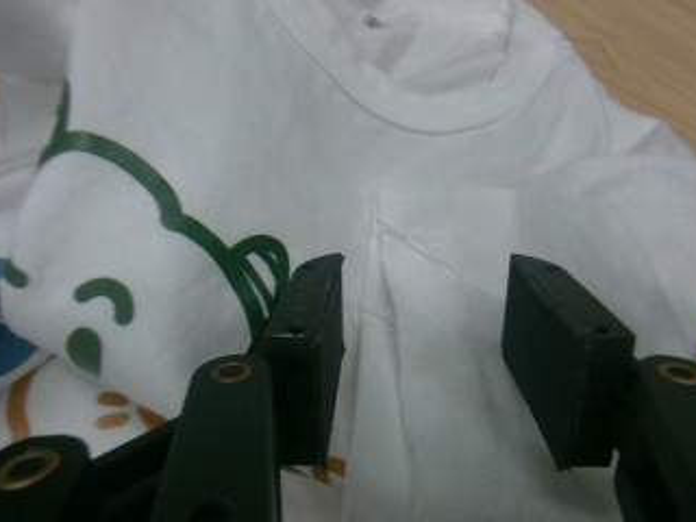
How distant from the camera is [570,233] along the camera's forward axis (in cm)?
9.9

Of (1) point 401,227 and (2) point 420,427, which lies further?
(1) point 401,227

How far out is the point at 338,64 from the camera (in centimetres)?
13.6

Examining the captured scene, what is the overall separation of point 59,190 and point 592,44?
0.571 feet

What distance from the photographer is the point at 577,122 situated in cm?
13.1

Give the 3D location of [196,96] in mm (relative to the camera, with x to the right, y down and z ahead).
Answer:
(-32, -35, 103)

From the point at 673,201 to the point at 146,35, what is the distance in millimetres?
114

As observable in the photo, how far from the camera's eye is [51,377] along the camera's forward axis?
113 mm

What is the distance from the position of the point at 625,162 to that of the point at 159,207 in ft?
0.319

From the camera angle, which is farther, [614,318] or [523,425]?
[523,425]

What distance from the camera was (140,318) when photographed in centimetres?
8.8

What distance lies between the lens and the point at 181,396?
8.0cm

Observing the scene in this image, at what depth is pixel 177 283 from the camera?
0.301ft

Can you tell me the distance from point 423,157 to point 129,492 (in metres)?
0.097

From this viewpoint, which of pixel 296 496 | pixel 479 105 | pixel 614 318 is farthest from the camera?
pixel 479 105

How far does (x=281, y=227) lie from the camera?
9.8cm

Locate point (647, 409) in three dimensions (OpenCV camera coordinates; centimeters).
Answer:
(4.0, 2.0, 5.9)

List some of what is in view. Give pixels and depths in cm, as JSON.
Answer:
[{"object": "collar", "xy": [414, 92], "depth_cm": 14.2}]
